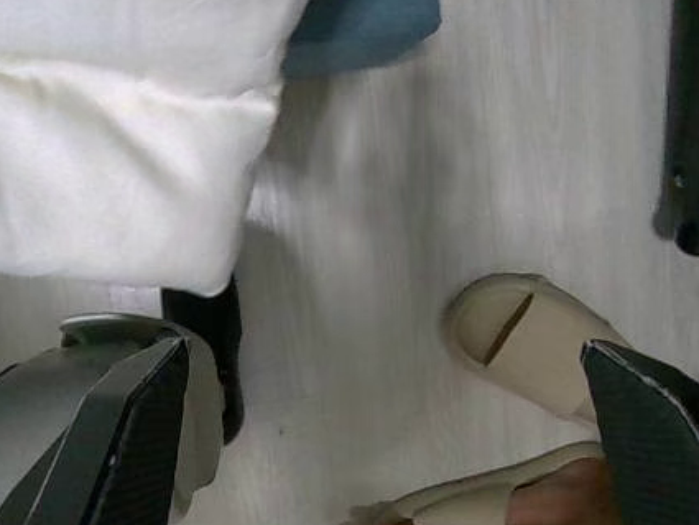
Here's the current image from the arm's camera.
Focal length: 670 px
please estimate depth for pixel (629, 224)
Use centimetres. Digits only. 65.3
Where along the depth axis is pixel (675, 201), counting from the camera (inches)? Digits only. 25.7
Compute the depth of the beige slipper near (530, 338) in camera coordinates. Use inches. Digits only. 23.9
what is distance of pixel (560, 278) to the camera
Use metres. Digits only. 0.645
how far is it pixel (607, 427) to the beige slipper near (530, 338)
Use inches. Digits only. 20.4
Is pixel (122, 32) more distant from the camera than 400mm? No
